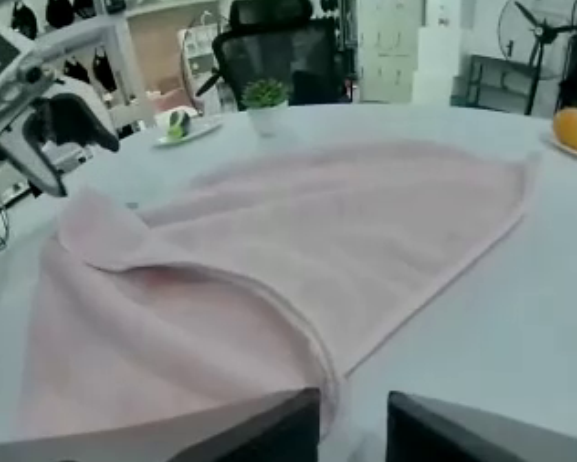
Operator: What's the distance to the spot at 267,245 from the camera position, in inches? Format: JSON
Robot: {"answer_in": 9}
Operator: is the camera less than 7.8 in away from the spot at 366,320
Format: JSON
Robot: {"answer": true}
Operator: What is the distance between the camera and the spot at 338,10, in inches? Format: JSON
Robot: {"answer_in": 147}
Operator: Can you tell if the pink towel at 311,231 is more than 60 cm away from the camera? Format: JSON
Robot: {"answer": false}
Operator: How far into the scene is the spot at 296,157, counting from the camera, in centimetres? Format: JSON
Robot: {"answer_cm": 34}
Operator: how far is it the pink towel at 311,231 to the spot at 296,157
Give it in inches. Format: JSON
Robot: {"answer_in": 6}
